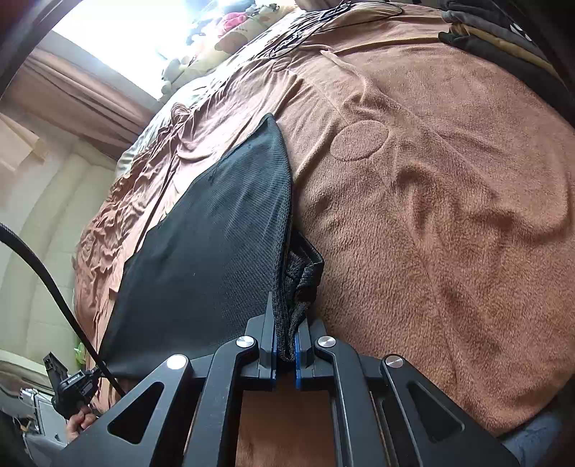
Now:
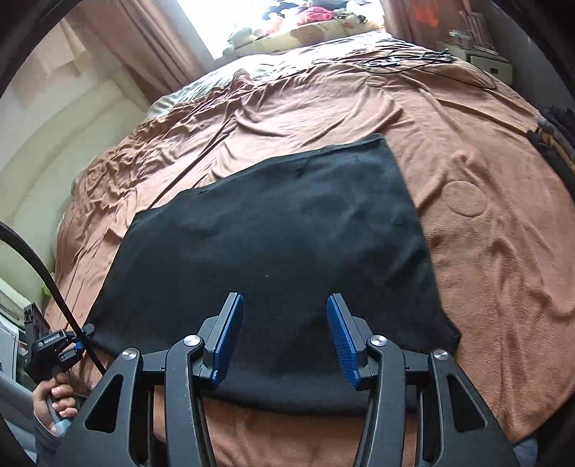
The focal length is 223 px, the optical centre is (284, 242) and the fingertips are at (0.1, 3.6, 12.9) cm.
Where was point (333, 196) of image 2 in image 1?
[232, 188]
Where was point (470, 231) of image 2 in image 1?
[366, 174]
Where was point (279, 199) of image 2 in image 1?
[200, 209]
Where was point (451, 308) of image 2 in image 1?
[348, 274]
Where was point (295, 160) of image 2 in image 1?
[210, 171]
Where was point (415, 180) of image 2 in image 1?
[304, 147]
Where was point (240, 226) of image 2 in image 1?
[181, 242]
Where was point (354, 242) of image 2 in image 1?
[243, 222]
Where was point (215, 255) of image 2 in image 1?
[170, 272]
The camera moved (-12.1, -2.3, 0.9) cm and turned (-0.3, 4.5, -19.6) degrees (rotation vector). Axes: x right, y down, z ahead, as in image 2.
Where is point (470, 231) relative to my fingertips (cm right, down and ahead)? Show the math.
Same point in image 1: (366, 174)
Lens distortion: too large to triangulate
Estimated depth: about 17.0 cm
Right of the camera: about 19.4 cm
Down from the camera: about -1.1 cm
Offset = (right, down, depth) - fingertips = (19.4, -1.1, 17.0) - (0.1, 3.6, 12.9) = (19.3, -4.7, 4.1) cm
Would closing now pinch that exact spot? no
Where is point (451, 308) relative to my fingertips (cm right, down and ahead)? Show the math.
Same point in image 1: (348, 274)
Lens distortion: too large to triangulate
Estimated depth: about 14.6 cm
Right of the camera: about 14.5 cm
Down from the camera: about 5.8 cm
Offset = (right, down, depth) - fingertips = (14.5, 5.8, 14.6) - (0.1, 3.6, 12.9) = (14.4, 2.2, 1.7) cm
Would closing now pinch that exact spot? no
